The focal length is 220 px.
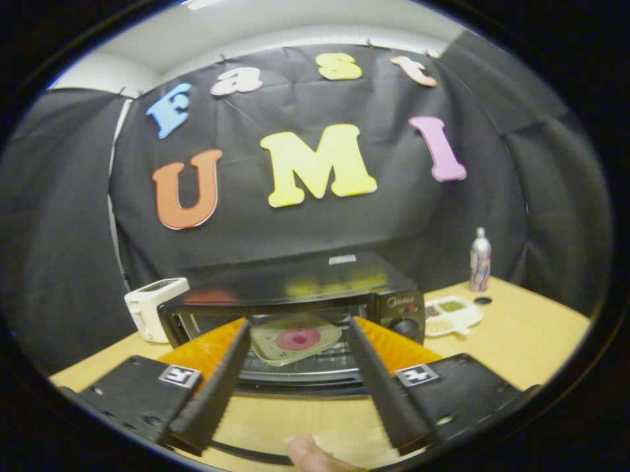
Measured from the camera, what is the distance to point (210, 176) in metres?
0.653

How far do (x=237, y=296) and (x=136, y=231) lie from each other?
72.3 centimetres

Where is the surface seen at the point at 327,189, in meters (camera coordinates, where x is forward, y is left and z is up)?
(0.677, -0.041, 0.171)

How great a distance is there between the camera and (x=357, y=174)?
683 millimetres

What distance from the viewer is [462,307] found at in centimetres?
41.6

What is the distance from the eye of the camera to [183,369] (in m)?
0.060

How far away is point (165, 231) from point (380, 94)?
1.063 m

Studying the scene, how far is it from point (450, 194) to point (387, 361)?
0.809 metres

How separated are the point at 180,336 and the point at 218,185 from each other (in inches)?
22.88

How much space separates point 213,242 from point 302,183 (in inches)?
14.67

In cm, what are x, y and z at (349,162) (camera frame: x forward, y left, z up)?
(68.3, -12.2, 28.4)

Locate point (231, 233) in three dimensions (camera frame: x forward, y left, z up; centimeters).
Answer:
(65.7, 27.1, 0.9)

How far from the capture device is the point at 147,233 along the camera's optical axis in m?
0.634

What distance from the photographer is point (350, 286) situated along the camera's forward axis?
0.250 metres

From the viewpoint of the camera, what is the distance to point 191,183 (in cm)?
65.2

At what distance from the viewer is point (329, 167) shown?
681mm

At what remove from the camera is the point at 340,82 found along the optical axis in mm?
664

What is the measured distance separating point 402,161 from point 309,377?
0.758 metres
